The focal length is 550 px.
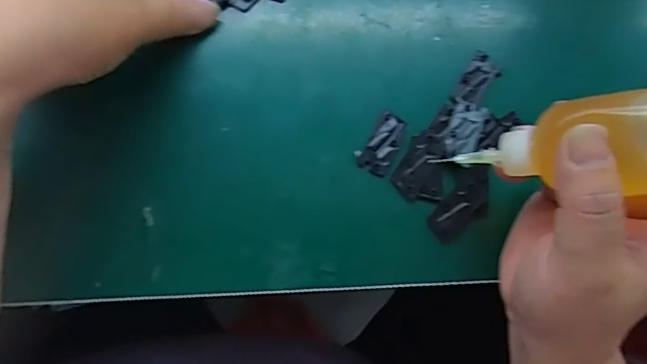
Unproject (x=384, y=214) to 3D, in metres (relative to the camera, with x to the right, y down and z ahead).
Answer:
(0.033, 0.018, 0.295)

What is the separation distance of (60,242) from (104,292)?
0.111 ft

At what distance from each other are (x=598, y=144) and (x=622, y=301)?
66 millimetres

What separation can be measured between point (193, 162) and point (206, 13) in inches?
3.08

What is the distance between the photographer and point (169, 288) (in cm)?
28.3

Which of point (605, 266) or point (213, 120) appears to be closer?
point (605, 266)

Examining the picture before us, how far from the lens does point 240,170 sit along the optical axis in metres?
0.294

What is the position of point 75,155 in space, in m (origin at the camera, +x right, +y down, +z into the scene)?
(-0.128, -0.014, 0.291)

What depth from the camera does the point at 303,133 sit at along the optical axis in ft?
0.972

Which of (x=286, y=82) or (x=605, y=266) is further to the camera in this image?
(x=286, y=82)

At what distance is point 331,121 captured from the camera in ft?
0.978

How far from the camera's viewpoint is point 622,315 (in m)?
0.224

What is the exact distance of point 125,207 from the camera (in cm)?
28.7

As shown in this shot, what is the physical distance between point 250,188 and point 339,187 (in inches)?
1.84

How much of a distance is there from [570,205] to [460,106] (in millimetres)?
106

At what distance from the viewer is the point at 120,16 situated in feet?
0.779

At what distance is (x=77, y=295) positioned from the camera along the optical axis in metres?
0.276

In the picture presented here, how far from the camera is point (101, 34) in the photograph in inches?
9.16

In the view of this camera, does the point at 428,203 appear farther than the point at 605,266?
Yes

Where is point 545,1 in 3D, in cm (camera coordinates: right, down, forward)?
(31.3, -25.5, 77.2)
